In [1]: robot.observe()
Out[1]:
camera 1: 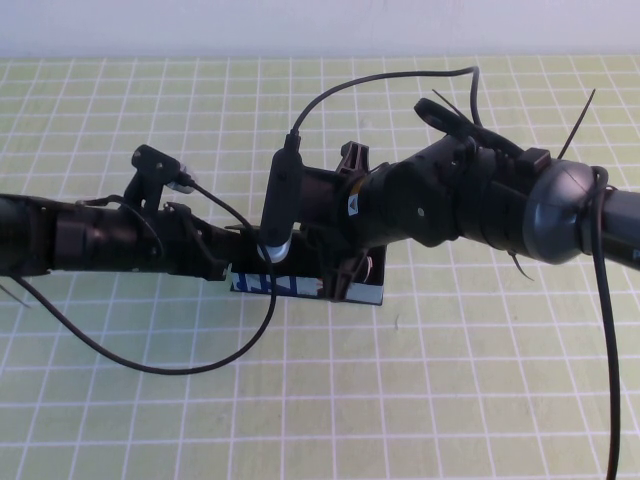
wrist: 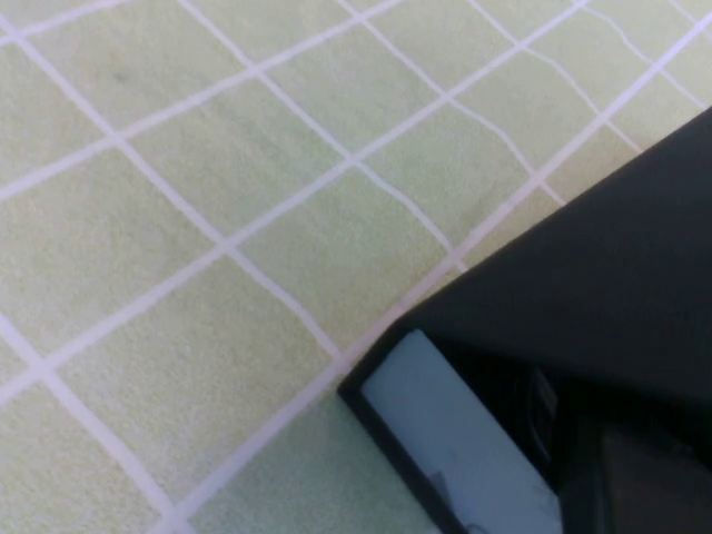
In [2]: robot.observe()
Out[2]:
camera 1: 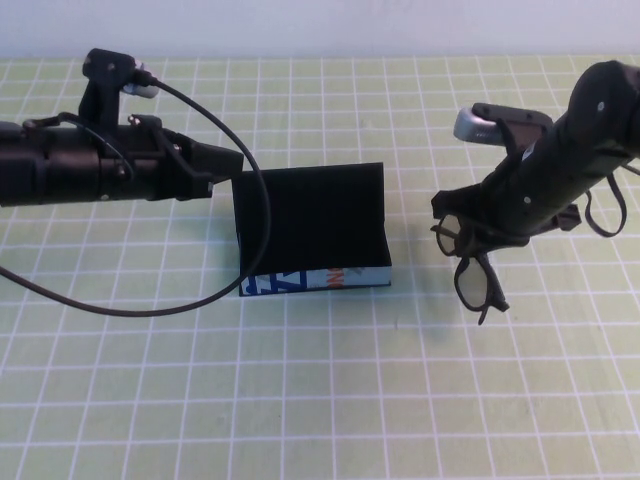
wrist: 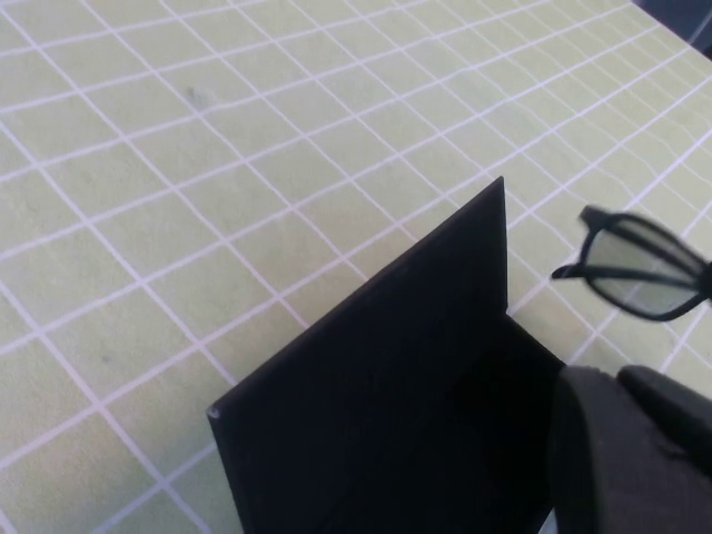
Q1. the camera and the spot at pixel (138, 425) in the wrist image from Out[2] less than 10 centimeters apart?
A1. no

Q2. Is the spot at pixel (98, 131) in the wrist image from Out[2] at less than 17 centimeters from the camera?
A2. no

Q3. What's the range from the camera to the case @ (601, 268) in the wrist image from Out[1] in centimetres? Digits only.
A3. 12.1

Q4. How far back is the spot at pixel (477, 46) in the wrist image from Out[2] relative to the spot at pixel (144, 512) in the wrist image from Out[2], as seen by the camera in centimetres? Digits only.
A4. 30.0

